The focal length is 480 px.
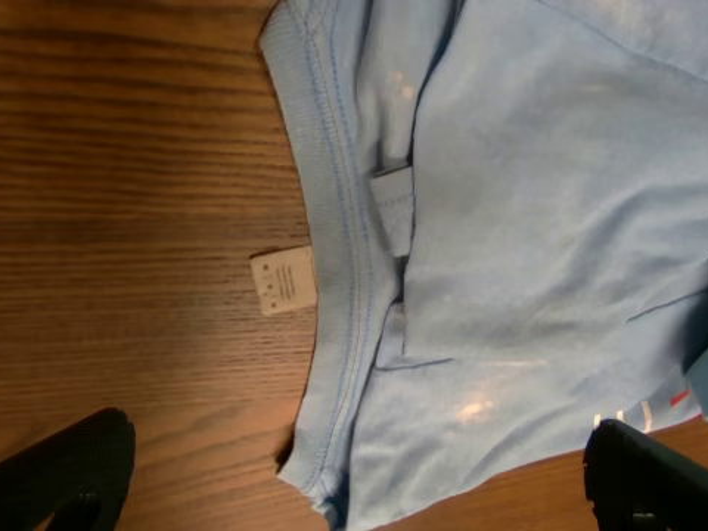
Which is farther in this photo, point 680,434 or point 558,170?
point 680,434

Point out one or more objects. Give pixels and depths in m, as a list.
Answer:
- small white tag (285, 280): 0.188 m
- collar (339, 221): 0.179 m

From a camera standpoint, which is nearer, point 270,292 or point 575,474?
point 270,292

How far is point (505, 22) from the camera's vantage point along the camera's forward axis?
0.502 feet

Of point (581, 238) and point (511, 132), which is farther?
point (581, 238)

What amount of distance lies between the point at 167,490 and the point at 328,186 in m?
0.167

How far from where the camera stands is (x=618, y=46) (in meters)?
0.162

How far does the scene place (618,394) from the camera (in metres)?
0.255

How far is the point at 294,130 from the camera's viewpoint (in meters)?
0.161

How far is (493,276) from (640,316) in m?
0.094

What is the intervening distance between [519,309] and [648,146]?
81 mm

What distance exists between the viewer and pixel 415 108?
0.163m

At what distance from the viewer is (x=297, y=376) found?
0.694 feet

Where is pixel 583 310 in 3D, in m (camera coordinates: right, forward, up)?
(0.106, 0.218, -0.021)

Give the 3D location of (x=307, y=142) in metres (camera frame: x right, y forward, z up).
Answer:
(-0.016, 0.164, 0.042)

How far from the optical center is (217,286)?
18.4cm

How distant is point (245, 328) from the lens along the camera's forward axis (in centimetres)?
19.5
